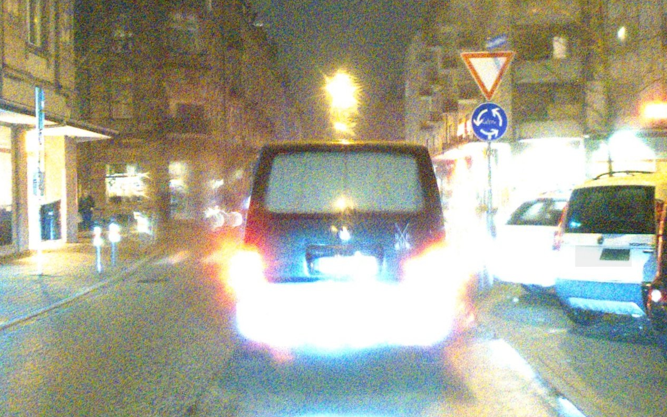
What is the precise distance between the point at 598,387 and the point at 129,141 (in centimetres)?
4269

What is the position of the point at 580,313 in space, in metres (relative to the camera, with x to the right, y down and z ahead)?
(2.67, 1.09, 9.13)

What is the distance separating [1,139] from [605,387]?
54.1 feet

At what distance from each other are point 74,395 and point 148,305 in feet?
17.1

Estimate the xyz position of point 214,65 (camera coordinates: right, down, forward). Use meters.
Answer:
(-7.72, -8.91, 55.56)

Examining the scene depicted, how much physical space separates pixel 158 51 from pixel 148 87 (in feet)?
6.50

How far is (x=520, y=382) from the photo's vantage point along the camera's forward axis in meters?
7.00

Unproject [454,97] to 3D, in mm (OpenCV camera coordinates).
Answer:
(1898, -1667, 13321)

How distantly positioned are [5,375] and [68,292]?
593 centimetres

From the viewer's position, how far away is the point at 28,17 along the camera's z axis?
22.1 m

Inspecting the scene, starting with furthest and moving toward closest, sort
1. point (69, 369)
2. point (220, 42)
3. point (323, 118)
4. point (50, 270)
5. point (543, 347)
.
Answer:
point (220, 42), point (50, 270), point (543, 347), point (69, 369), point (323, 118)

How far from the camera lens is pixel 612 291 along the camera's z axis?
856 centimetres

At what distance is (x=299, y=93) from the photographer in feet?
22.0

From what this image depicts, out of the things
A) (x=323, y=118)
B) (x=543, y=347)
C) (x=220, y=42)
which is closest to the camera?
(x=323, y=118)

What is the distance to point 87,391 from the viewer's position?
6671 mm

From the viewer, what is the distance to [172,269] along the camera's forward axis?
17.1 meters

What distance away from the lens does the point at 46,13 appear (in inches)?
923

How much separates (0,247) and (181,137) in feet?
91.5

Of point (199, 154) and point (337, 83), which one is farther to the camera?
point (199, 154)

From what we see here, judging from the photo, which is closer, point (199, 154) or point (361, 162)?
point (361, 162)

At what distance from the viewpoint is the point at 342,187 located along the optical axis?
7056 millimetres

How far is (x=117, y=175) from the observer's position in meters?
46.9

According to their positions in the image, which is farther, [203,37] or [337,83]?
[203,37]
